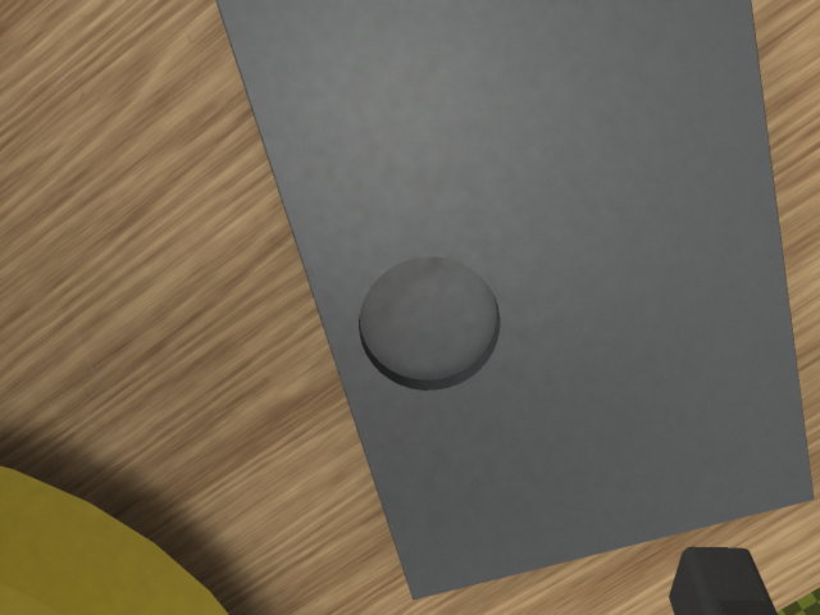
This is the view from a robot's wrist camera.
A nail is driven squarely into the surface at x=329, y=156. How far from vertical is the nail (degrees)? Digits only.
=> 0
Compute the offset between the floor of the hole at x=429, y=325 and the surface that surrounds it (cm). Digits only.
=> 0.7
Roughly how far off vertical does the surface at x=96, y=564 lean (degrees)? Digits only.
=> 71
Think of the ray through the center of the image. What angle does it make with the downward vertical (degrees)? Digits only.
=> 18
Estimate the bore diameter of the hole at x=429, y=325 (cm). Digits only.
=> 3.7
